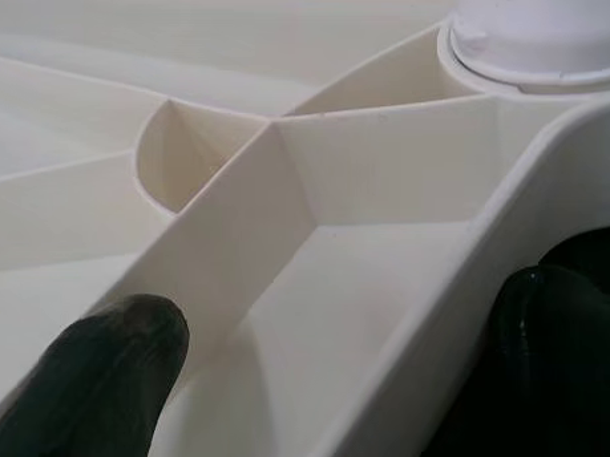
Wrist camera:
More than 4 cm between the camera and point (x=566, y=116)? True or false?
true
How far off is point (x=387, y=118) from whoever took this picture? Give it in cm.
approximately 11.2 cm
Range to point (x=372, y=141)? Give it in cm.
approximately 11.7 cm
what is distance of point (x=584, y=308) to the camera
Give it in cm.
approximately 7.6 cm
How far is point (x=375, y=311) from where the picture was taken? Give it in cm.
approximately 11.4 cm
